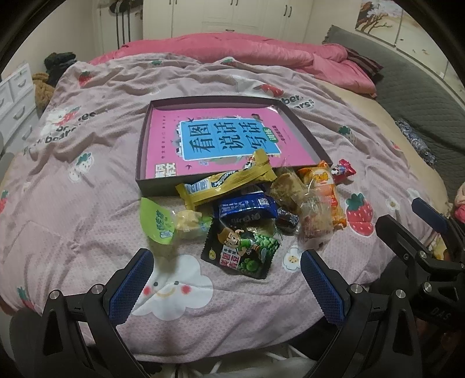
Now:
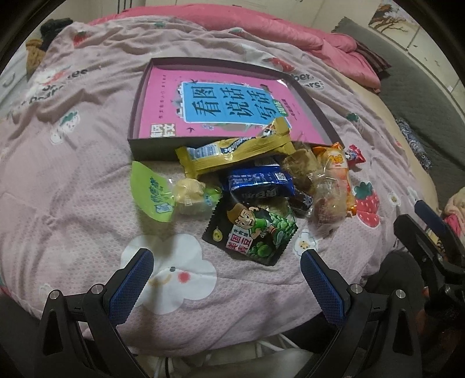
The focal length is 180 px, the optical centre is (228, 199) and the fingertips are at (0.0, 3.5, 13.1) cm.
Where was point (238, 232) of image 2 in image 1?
[227, 250]
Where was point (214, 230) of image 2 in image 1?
[209, 250]
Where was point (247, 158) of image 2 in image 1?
[233, 189]
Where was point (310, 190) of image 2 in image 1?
[297, 209]
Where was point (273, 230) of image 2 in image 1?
[257, 248]
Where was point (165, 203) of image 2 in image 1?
[168, 230]
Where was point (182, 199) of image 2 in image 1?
[181, 227]
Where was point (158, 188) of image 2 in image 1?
[163, 219]
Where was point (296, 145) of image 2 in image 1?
[278, 171]
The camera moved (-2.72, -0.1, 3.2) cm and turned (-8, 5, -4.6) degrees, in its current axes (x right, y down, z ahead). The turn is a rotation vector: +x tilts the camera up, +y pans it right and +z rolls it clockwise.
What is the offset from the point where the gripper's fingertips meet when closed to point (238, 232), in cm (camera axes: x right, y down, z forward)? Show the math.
Match in image 1: (227, 250)
Lens distortion: small
With the camera's turn undone = (227, 250) rotated by (8, -5, 4.6) degrees = (208, 223)
Shift in x = 208 - 238 = -30 px
Pixels from centre = 208 - 228 = -20 px
Depth = (focal length · move right - pixels from centre · move ahead) / shift = (180 · (-2.72) - (-20) · 3.2) / (-30) = (-489.6 - (-64)) / (-30) = -425.6 / (-30) = 14.2 cm
Right of the camera = (x - centre x) · depth / focal length = (238 - 228) · 14.2 / 180 = 0.8 cm
Down from the camera = (y - centre y) · depth / focal length = (232 - 199) · 14.2 / 180 = 2.6 cm
Offset = (right, down, depth) - fingertips = (0.8, 2.6, 14.2) - (0.0, 3.5, 13.1) = (0.8, -0.9, 1.1) cm
Between the fingers? maybe
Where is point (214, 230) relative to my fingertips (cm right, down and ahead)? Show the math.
Match in image 1: (209, 250)
Lens distortion: small
With the camera's turn undone = (209, 250) rotated by (8, -5, 4.6) degrees = (191, 222)
Shift in x = 191 - 214 = -23 px
Pixels from centre = 191 - 228 = -37 px
Depth = (focal length · move right - pixels from centre · move ahead) / shift = (180 · (-2.72) - (-37) · 3.2) / (-23) = (-489.6 - (-118.4)) / (-23) = -371.2 / (-23) = 16.1 cm
Right of the camera = (x - centre x) · depth / focal length = (214 - 228) · 16.1 / 180 = -1.3 cm
Down from the camera = (y - centre y) · depth / focal length = (230 - 199) · 16.1 / 180 = 2.8 cm
Offset = (right, down, depth) - fingertips = (-1.3, 2.8, 16.1) - (0.0, 3.5, 13.1) = (-1.3, -0.7, 3.0) cm
Between the fingers? no
